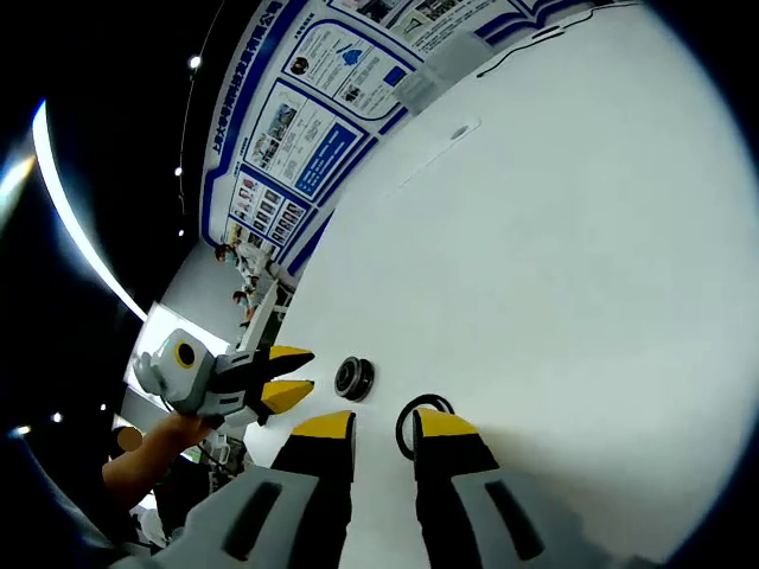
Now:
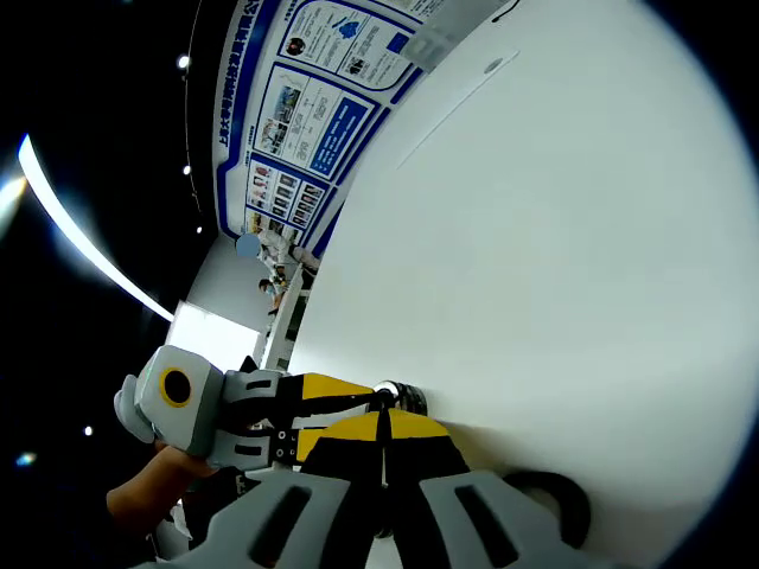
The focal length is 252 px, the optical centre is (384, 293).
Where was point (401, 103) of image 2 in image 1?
[388, 136]
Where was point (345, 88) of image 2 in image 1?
[339, 114]
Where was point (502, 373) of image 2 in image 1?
[413, 347]
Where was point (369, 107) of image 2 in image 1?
[358, 135]
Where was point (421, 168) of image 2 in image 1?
[390, 215]
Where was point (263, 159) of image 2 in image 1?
[252, 172]
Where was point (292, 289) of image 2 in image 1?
[265, 304]
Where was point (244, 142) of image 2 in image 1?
[236, 153]
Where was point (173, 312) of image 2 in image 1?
[147, 312]
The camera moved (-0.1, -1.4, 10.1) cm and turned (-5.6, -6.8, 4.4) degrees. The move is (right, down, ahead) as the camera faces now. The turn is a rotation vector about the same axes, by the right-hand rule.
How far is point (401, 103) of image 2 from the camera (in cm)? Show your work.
Same point in image 1: (388, 136)
Lens distortion: too large to triangulate
Depth by eye ≈ 165.8 cm
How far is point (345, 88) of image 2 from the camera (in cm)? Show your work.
Same point in image 1: (339, 114)
Lens distortion: too large to triangulate
Depth by eye ≈ 154.9 cm
